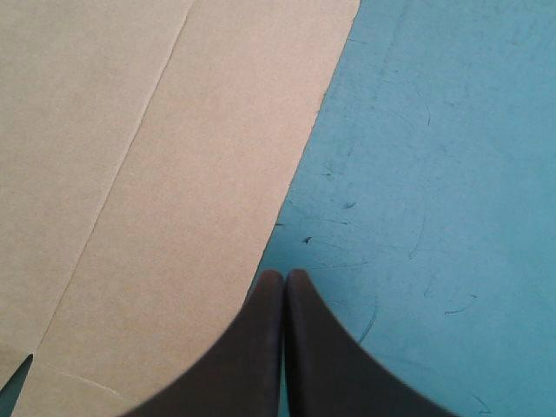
Give me the depth of the point at (x=304, y=45). Tell me briefly.
267 mm.

Let me know the depth of the point at (x=342, y=274). Tell me briefly.
Looks like 254 mm.

Distance from camera to the point at (x=543, y=15): does it exceed 200 mm? Write 1 for yes and 0 for no.
1

How distant is the point at (x=304, y=45) from the point at (x=91, y=235)? Answer in a sentence.
My estimate is 170 mm.

From where this photo was taken, how far away is the point at (x=383, y=17)? Tell me briefly.
Estimated at 272 mm.

Depth to the point at (x=449, y=271), please. Answer in a sentence.
The camera is 254 mm from the point at (x=449, y=271).

